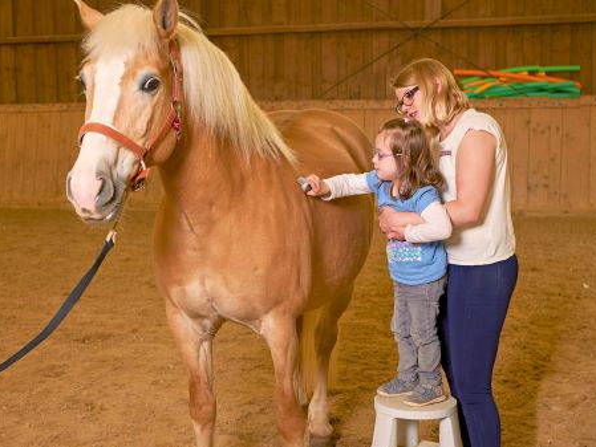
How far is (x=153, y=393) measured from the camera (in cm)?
352

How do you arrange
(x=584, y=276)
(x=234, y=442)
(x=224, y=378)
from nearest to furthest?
(x=234, y=442)
(x=224, y=378)
(x=584, y=276)

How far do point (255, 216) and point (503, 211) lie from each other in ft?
2.35

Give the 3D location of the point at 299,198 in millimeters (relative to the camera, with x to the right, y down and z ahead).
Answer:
(4, -80, 2477)

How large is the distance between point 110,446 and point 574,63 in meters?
9.12

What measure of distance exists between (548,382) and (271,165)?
2004 millimetres

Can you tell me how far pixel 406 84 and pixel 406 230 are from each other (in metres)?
0.42

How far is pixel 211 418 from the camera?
8.08 ft

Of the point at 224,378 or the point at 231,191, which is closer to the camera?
the point at 231,191

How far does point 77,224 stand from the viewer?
8209 mm

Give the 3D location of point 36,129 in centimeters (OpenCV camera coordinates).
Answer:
(-333, -120, 977)

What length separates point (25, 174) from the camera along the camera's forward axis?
382 inches

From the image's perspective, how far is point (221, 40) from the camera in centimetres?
1149

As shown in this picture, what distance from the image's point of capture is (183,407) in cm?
336

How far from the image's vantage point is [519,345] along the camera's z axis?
13.9 ft

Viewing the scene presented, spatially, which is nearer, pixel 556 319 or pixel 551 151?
pixel 556 319

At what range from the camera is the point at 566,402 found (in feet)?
11.2

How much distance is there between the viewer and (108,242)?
220 cm

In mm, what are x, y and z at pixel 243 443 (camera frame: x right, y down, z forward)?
(-212, 859, 3021)

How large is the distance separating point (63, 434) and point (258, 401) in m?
0.85

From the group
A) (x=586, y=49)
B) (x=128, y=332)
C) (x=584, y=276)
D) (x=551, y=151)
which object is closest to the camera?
(x=128, y=332)

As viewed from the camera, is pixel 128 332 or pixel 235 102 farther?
pixel 128 332

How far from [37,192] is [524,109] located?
19.5 feet
